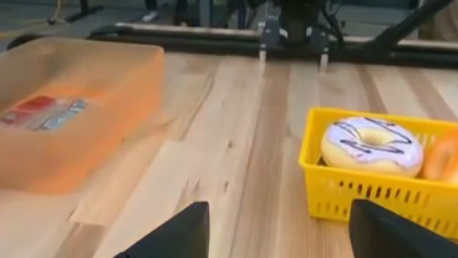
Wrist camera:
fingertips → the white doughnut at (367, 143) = 23.5 cm
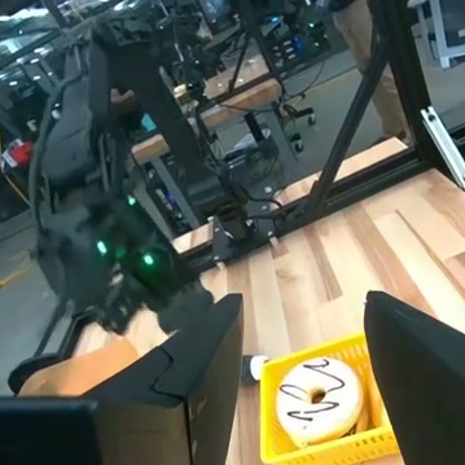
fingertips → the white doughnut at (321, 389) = 31.3 cm
